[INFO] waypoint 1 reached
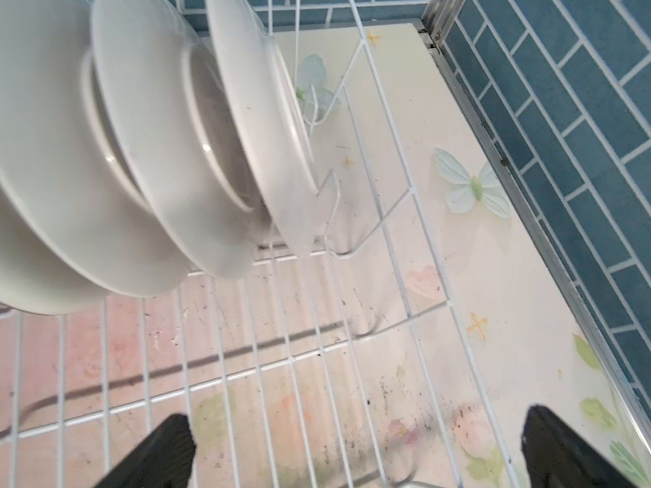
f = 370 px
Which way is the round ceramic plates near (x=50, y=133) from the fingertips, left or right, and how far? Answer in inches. left 6 inches
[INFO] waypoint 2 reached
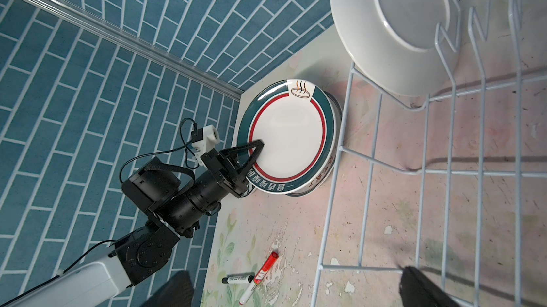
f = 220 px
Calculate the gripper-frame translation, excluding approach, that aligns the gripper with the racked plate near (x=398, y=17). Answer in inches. right 4 inches, then up 4 inches
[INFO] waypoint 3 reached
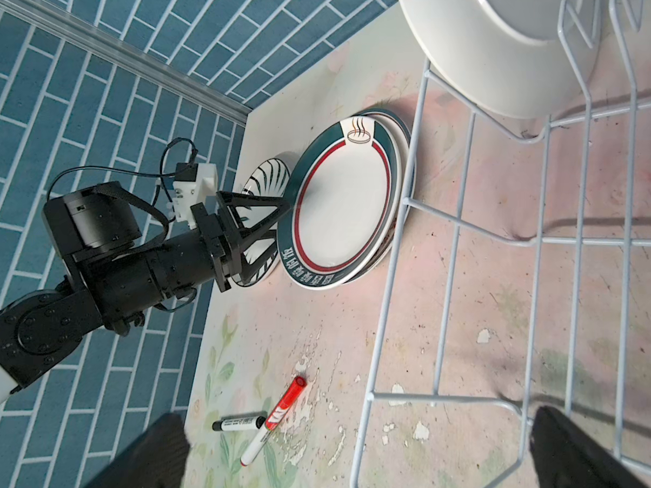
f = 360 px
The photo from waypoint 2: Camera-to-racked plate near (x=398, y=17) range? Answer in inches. 9 inches
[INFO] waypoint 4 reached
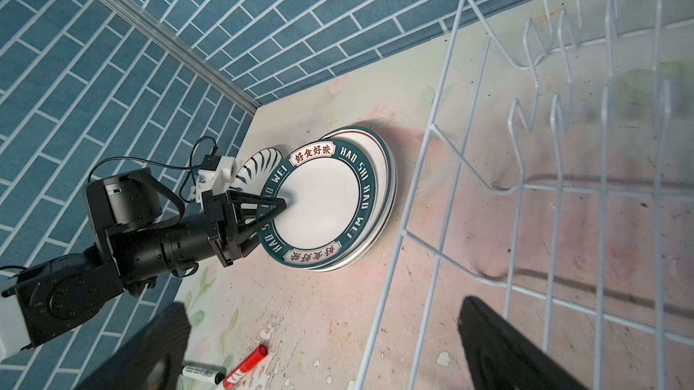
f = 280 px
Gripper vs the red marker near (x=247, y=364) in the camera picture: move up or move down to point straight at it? down
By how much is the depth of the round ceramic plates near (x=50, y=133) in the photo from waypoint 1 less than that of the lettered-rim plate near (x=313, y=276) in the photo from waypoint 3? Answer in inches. 10 inches
